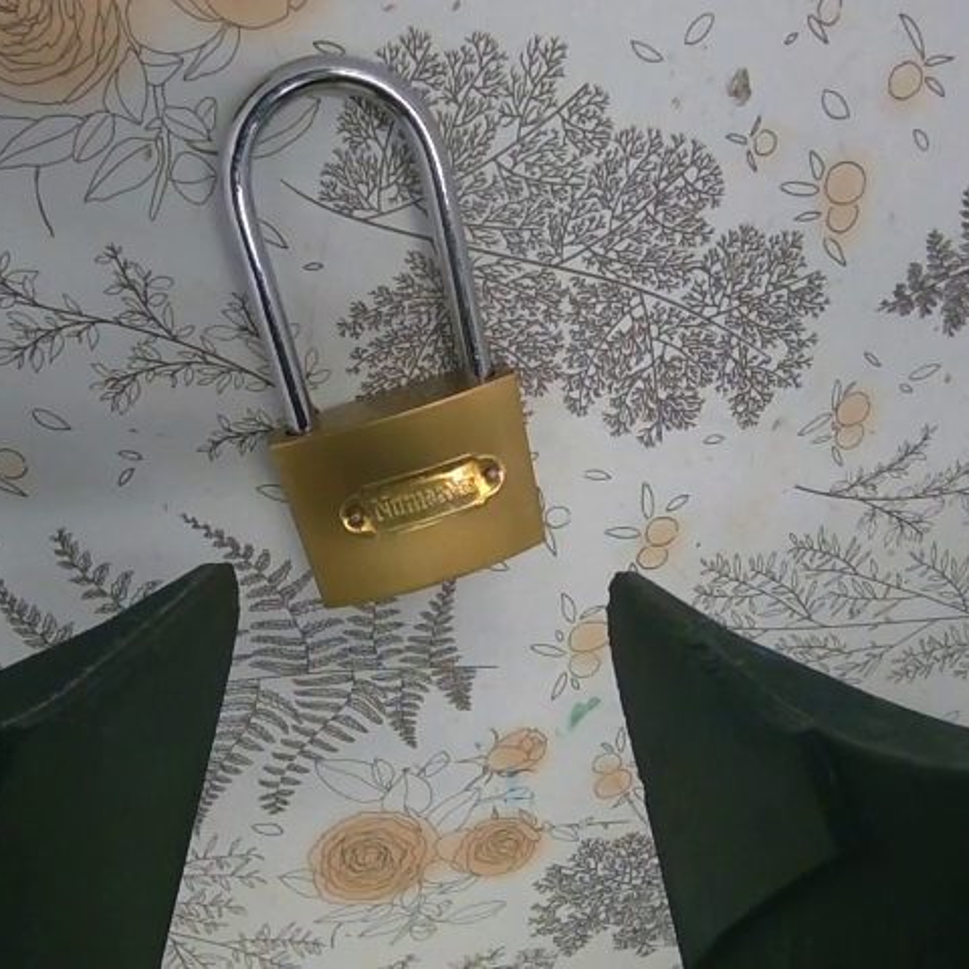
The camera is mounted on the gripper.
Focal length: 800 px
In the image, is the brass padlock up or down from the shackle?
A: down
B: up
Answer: A
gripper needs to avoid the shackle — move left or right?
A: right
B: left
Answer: A
